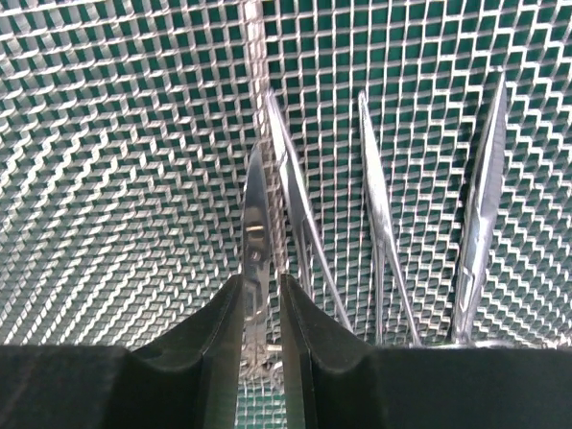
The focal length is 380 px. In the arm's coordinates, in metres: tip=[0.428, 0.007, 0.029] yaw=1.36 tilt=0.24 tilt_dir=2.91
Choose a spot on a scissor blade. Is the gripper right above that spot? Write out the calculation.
Scissor blade: at (488, 175)
Spot straight below the gripper: (261, 264)
Offset right in the picture: about 0.080 m
Offset up in the picture: about 0.043 m
Picture right, in the arm's axes = (cos(yaw), sin(yaw)) = (cos(1.36), sin(1.36)) = (0.209, 0.978)
Picture up, in the arm's axes = (-sin(yaw), cos(yaw)) = (-0.978, 0.209)
Move = offset right * picture right + offset up * picture up = 0.080 * (0.209, 0.978) + 0.043 * (-0.978, 0.209) = (-0.025, 0.087) m
Target = tip + move = (0.428, 0.007) + (-0.025, 0.087) = (0.403, 0.094) m
Distance to move = sqrt((-0.025)^2 + 0.087^2) = 0.091 m
Lined up (within 0.02 m)? 0.091 >= 0.02, so no
